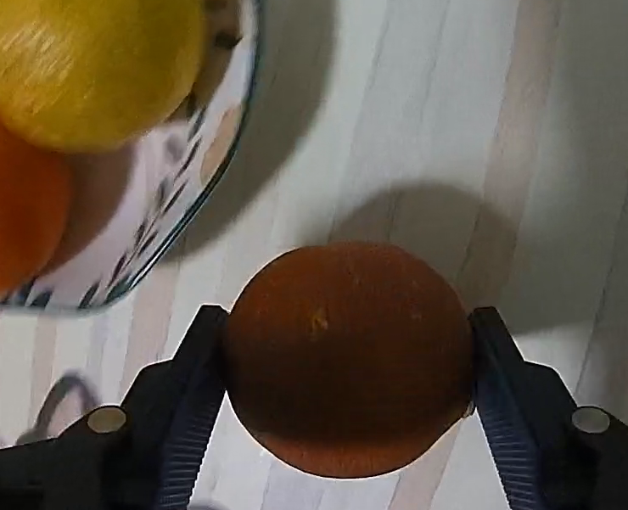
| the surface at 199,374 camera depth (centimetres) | 9.2 |
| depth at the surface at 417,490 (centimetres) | 13.8 |
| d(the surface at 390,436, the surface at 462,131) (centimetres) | 8.1 |
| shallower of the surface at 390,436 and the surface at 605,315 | surface at 390,436 |
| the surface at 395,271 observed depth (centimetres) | 9.2 |
